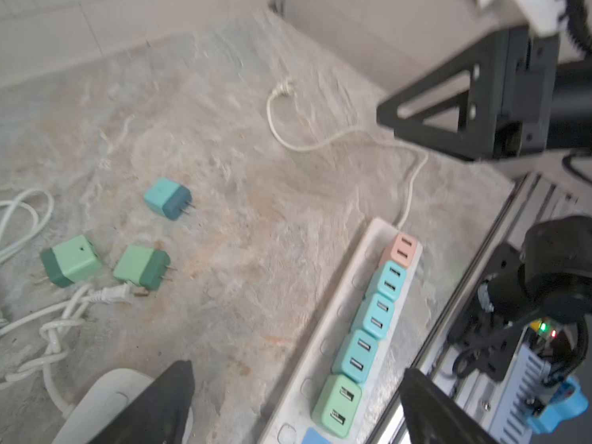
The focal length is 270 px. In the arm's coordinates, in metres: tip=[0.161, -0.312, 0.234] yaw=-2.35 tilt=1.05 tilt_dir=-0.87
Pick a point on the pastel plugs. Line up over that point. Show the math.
Pastel plugs: pixel (71, 260)
Where the gripper would land: (261, 398)
Offset right in the picture ≈ -0.221 m
Offset up in the picture ≈ 0.124 m
Picture right, in the arm's axes = (cos(yaw), sin(yaw)) = (cos(-2.35), sin(-2.35)) = (-0.703, -0.711)
Picture up, in the arm's axes = (-sin(yaw), cos(yaw)) = (0.711, -0.703)
Move = offset right · picture right + offset up · picture up = -0.221 · (-0.703, -0.711) + 0.124 · (0.711, -0.703) = (0.244, 0.070) m
Goal = tip + move = (0.161, -0.312) + (0.244, 0.070) = (0.405, -0.242) m
Distance to move = √(0.244² + 0.070²) = 0.254 m
Already lined up (within 0.02 m)? 0.254 ≥ 0.02, so no
